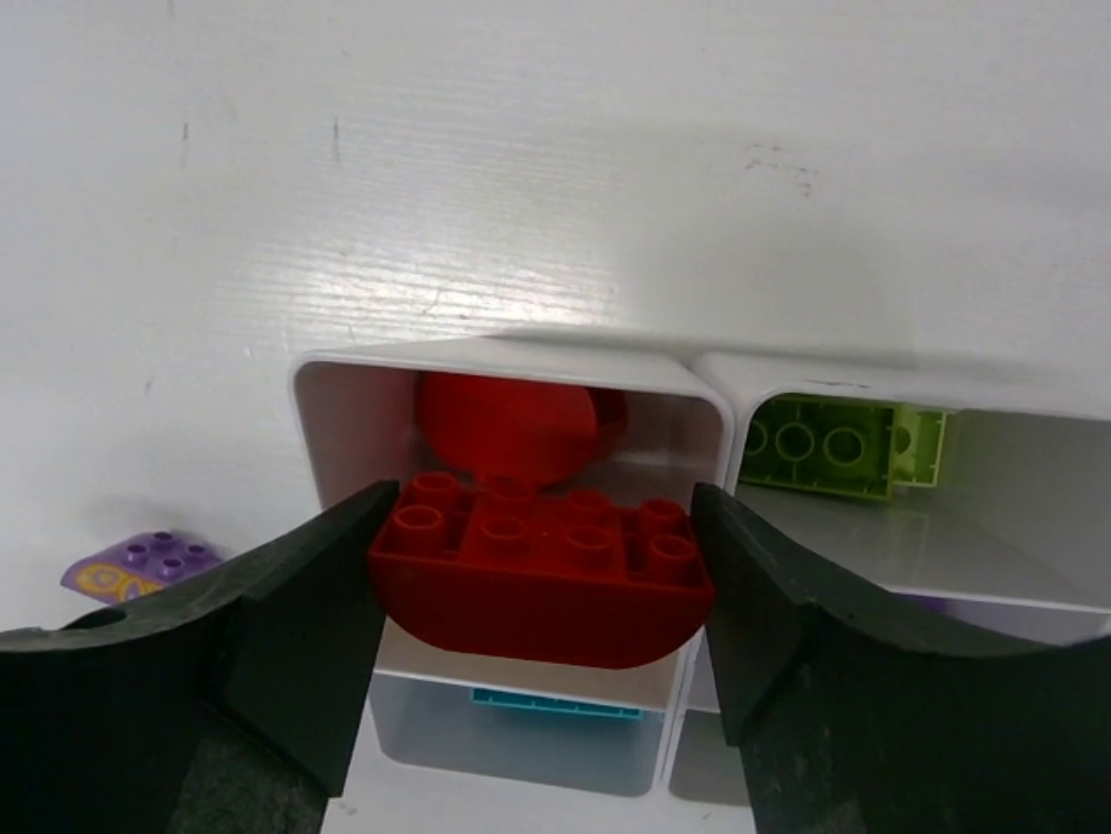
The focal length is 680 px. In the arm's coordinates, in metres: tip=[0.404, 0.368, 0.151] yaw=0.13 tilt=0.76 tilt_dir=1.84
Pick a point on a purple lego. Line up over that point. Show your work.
Purple lego: pixel (144, 563)
Spot straight below the gripper: (543, 499)
Gap right in the picture ≈ -0.185 m
Gap up in the picture ≈ -0.058 m
Picture right, in the arm's axes = (cos(yaw), sin(yaw)) = (cos(0.13), sin(0.13)) = (0.992, 0.130)
Picture up, in the arm's axes = (-sin(yaw), cos(yaw)) = (-0.130, 0.992)
Move = gap right × picture right + gap up × picture up = -0.185 × (0.992, 0.130) + (-0.058) × (-0.130, 0.992) = (-0.176, -0.082) m
Target = tip + move = (0.404, 0.368) + (-0.176, -0.082) = (0.228, 0.286) m
Distance to move = √((-0.176)² + (-0.082)²) = 0.194 m
Lined up before moving (within 0.02 m)? 0.194 ≥ 0.02, so no
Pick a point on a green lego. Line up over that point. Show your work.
Green lego: pixel (816, 443)
Spot straight below the gripper: (543, 499)
Gap right in the picture ≈ 0.078 m
Gap up in the picture ≈ -0.001 m
Picture right, in the arm's axes = (cos(yaw), sin(yaw)) = (cos(0.13), sin(0.13)) = (0.992, 0.130)
Picture up, in the arm's axes = (-sin(yaw), cos(yaw)) = (-0.130, 0.992)
Move = gap right × picture right + gap up × picture up = 0.078 × (0.992, 0.130) + (-0.001) × (-0.130, 0.992) = (0.078, 0.009) m
Target = tip + move = (0.404, 0.368) + (0.078, 0.009) = (0.482, 0.377) m
Distance to move = √(0.078² + 0.009²) = 0.079 m
Lined up before moving (within 0.02 m)? 0.079 ≥ 0.02, so no
